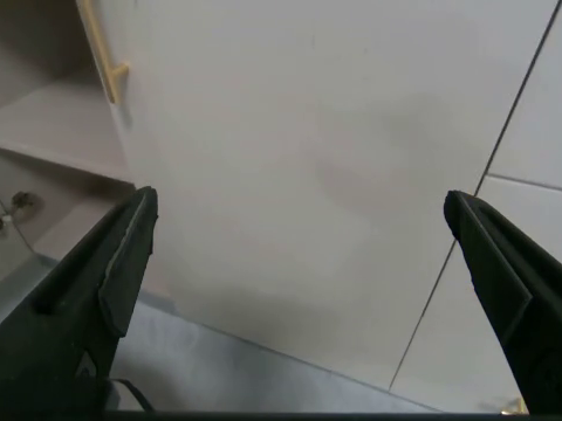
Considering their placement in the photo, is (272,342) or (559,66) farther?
(272,342)

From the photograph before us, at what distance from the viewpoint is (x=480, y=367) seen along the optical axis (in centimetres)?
49.0

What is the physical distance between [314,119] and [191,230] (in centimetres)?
27.2

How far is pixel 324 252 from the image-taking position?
45.8 cm

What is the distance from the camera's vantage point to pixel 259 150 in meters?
0.396

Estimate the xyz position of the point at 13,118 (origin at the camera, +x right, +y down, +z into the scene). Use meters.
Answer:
(-0.469, -0.161, 0.654)

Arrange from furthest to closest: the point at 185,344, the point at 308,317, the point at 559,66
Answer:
the point at 185,344
the point at 308,317
the point at 559,66

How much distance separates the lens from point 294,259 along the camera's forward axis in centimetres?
48.9

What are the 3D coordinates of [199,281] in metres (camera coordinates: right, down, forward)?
(-0.133, 0.118, 0.622)

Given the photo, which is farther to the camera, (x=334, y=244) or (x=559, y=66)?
(x=334, y=244)

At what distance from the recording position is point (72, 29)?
2.527 ft

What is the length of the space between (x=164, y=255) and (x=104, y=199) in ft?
1.262

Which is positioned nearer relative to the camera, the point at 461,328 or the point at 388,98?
the point at 388,98

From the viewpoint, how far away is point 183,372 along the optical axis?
744mm

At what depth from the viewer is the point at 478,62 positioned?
0.269 metres

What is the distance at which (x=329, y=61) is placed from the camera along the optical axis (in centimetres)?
30.8

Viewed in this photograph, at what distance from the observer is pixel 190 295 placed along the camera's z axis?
2.198ft

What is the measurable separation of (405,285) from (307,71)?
271 mm

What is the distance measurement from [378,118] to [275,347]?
0.489 m

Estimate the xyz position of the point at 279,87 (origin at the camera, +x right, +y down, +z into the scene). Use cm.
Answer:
(-0.1, -11.0, 34.0)

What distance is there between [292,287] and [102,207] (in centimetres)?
56.8

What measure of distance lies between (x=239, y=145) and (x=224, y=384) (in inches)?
20.64

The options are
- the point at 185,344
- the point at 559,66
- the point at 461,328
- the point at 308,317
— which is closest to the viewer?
the point at 559,66
